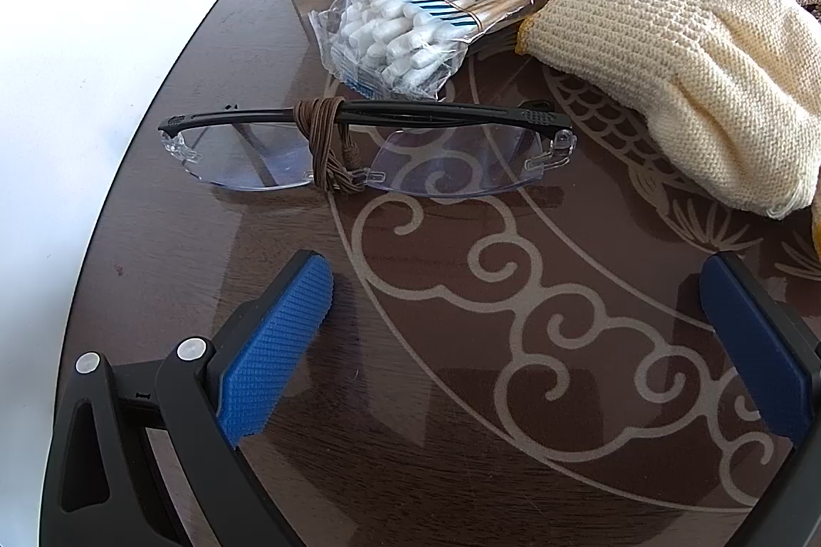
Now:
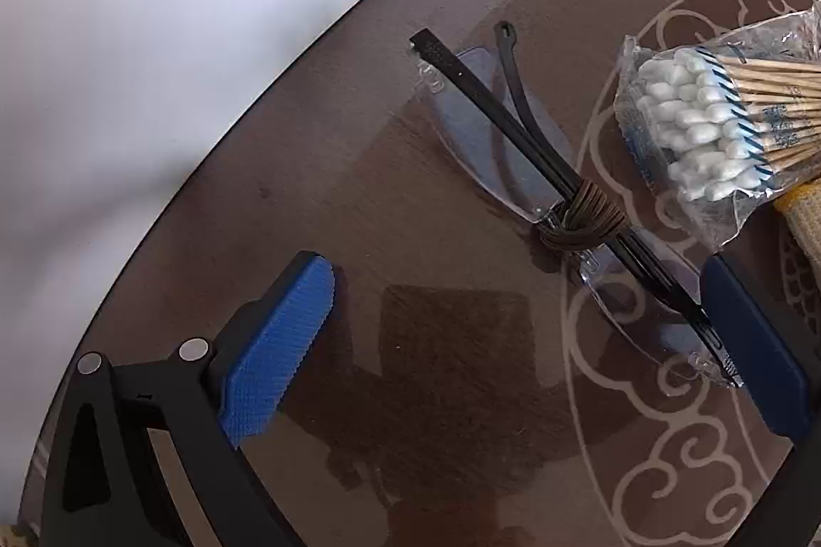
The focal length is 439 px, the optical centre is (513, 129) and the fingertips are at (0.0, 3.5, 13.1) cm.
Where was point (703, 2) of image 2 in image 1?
out of view
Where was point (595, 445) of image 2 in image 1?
[443, 366]
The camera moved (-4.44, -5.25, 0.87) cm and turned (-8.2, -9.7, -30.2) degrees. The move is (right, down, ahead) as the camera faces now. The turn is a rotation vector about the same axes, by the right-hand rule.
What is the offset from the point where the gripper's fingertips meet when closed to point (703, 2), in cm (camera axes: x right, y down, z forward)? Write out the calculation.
Match in image 1: out of view, so can't triangulate
Depth ~ 16.3 cm
Right of the camera ~ 7.8 cm
Down from the camera ~ -5.2 cm
Offset = (right, down, depth) - fingertips = (7.8, -5.2, 16.3) - (0.0, 3.5, 13.1) = (7.8, -8.7, 3.2) cm
Would closing now pinch that exact spot? no
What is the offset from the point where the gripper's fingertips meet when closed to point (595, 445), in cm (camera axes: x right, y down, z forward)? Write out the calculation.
Match in image 1: (443, 366)
Lens distortion: too large to triangulate
Depth ~ 9.1 cm
Right of the camera ~ 2.1 cm
Down from the camera ~ 8.2 cm
Offset = (right, down, depth) - fingertips = (2.1, 8.2, 9.1) - (0.0, 3.5, 13.1) = (2.1, 4.7, -4.0) cm
Would closing now pinch that exact spot? no
